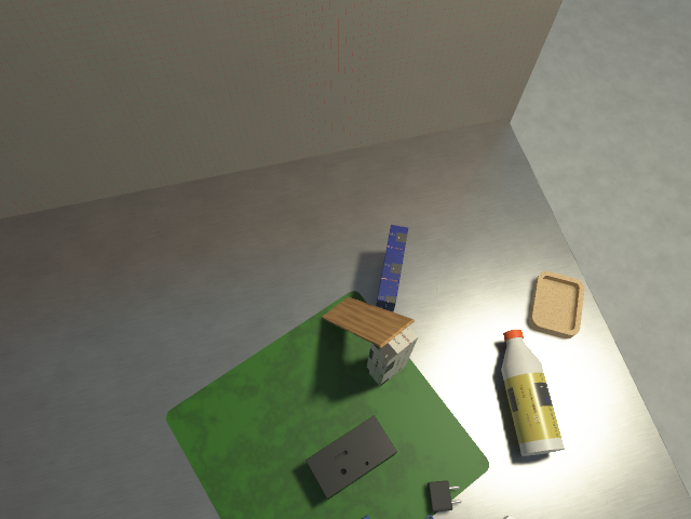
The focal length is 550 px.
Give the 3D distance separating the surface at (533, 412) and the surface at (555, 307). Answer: 8 inches
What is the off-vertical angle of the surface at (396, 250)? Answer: 90 deg
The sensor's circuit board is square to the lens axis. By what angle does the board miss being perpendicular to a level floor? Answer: 64 deg
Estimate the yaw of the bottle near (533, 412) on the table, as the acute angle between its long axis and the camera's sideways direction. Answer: 84 deg
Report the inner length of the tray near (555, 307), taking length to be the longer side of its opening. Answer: 3 inches
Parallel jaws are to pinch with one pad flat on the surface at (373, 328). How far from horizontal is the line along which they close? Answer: 37 deg
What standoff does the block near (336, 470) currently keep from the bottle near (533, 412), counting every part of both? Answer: 7 inches
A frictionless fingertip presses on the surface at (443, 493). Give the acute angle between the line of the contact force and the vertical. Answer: 1 deg
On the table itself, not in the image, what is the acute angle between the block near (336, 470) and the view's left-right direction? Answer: 32 deg
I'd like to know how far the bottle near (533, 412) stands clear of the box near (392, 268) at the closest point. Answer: 7 inches
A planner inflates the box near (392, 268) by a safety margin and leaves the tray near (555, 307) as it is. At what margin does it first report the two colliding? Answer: 9 inches
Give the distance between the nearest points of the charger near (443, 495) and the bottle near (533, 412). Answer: 4 inches
